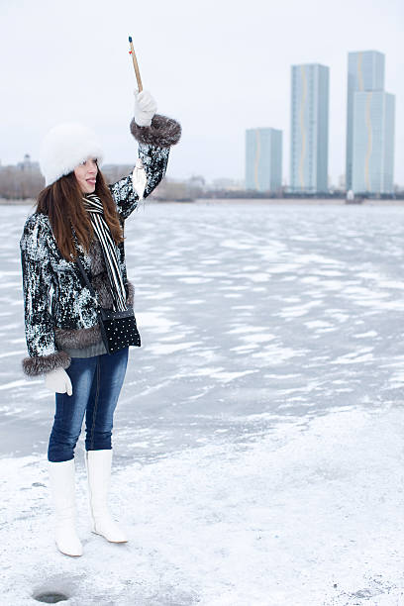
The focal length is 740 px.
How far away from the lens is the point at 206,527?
3213 mm

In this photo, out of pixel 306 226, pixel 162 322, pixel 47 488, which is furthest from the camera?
pixel 306 226

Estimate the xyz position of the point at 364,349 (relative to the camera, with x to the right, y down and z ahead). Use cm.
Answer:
(149, 42, 683)

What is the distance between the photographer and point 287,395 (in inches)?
211

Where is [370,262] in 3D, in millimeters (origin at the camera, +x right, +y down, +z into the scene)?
(3469, -824, 15289)

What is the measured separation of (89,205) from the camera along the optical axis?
2.93m

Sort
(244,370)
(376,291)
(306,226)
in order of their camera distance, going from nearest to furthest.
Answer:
1. (244,370)
2. (376,291)
3. (306,226)

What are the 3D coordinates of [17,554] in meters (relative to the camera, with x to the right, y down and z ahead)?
(-0.73, 0.99, 2.94)

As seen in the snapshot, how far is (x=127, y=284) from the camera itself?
3121 mm

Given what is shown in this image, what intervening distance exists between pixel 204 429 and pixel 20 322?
4.00 metres

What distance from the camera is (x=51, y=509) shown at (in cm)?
341

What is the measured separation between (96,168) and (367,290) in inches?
329

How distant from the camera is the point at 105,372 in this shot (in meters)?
3.05

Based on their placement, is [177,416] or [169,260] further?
[169,260]

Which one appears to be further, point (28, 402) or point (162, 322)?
point (162, 322)

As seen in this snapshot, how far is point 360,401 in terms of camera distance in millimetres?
5188

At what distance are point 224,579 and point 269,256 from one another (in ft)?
46.2

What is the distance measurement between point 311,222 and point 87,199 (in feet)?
132

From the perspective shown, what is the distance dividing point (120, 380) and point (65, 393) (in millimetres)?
259

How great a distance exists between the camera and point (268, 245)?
20.8 m

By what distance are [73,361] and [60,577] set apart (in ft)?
2.65

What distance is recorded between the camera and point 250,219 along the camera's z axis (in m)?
46.9

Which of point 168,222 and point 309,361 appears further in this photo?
point 168,222
